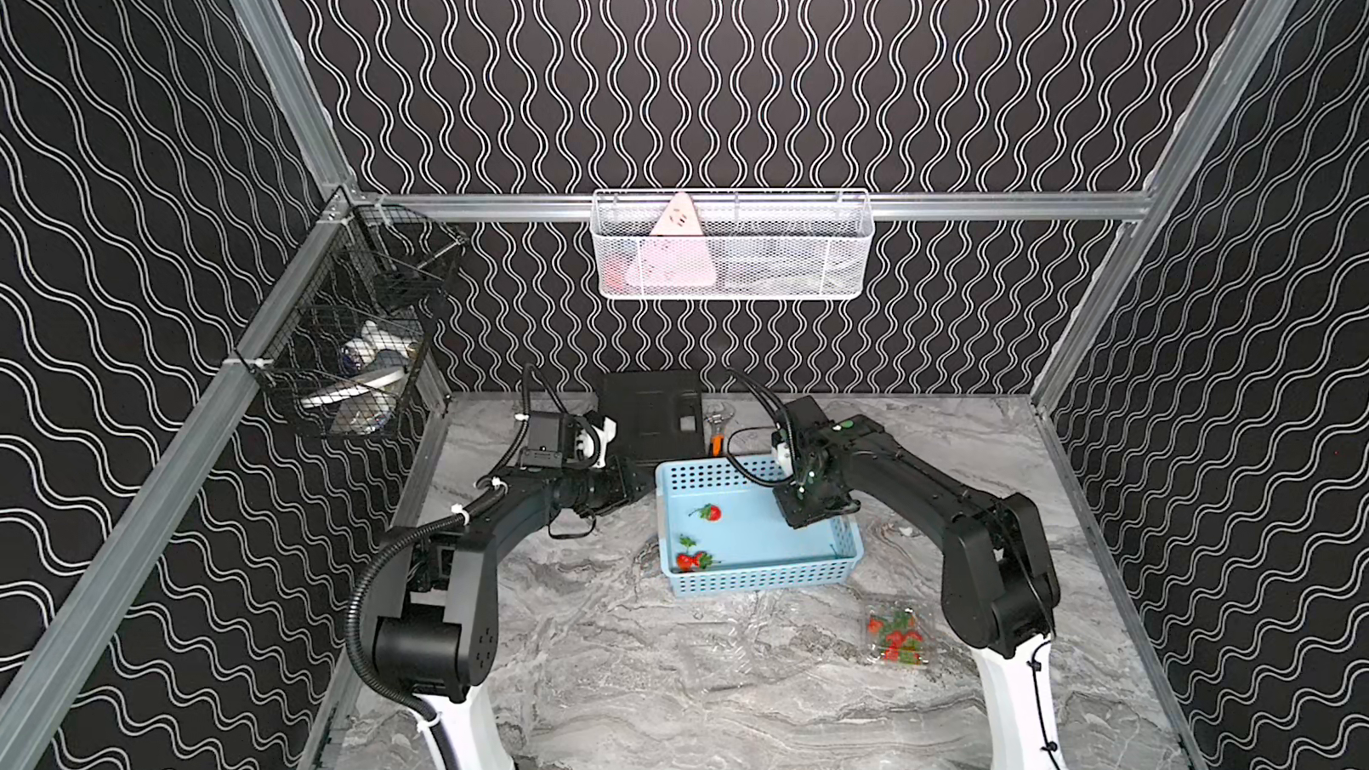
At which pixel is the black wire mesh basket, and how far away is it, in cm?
(344, 356), 84.9 cm
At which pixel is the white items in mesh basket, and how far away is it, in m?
(372, 365), 0.873 m
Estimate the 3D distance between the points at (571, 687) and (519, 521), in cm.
33.0
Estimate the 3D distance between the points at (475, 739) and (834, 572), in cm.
54.9
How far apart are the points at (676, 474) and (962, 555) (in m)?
0.55
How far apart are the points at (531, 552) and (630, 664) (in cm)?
25.0
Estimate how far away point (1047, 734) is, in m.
0.63
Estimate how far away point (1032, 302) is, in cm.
110.6
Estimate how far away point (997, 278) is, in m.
1.07
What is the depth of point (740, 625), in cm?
93.3
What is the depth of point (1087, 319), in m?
1.09
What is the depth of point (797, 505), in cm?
90.0
